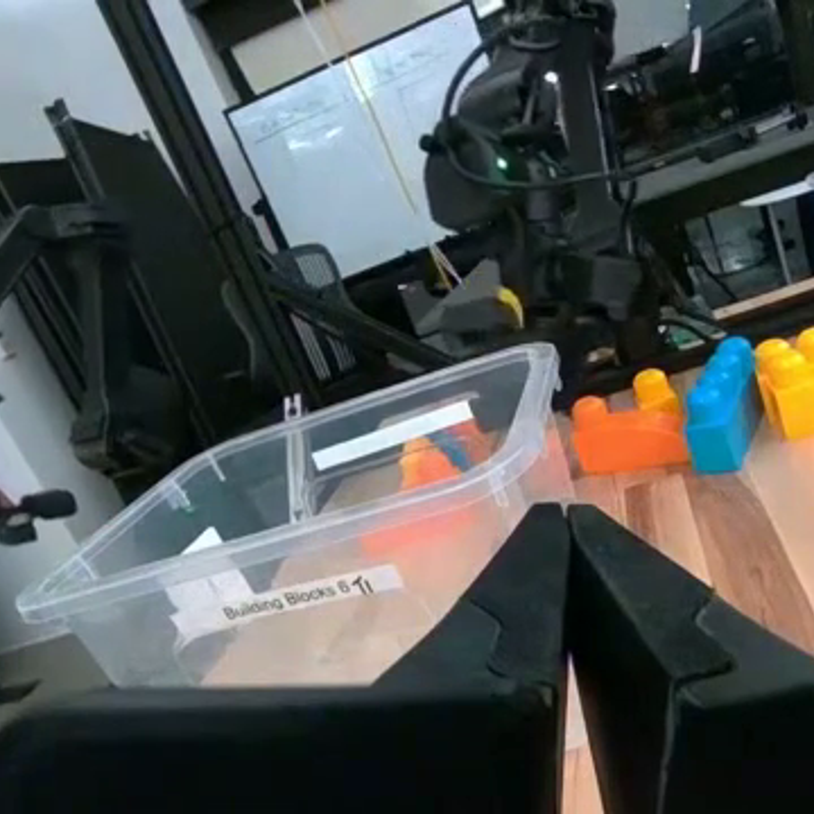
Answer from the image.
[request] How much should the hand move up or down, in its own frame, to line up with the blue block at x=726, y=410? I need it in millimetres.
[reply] 129 millimetres down
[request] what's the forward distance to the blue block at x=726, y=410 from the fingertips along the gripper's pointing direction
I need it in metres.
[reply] approx. 0.392 metres
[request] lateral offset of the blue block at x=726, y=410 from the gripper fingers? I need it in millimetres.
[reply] 148 millimetres right
